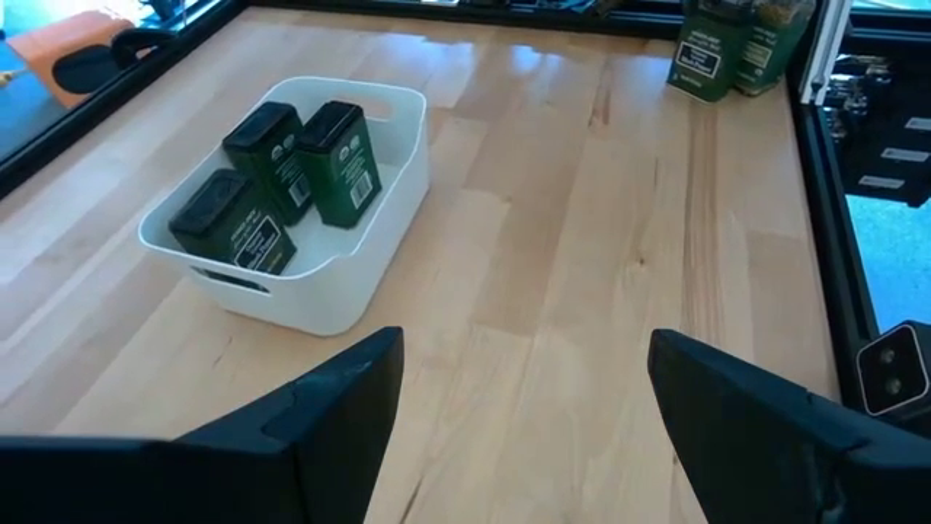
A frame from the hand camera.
Q: Suppose the green-lidded jar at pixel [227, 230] stays put and the gripper edges right from the camera's view. Does the gap between them shrink?
A: no
Q: Counting everything to the gripper's right as seen by the camera, is the green-lidded jar one of the things counted?
A: no
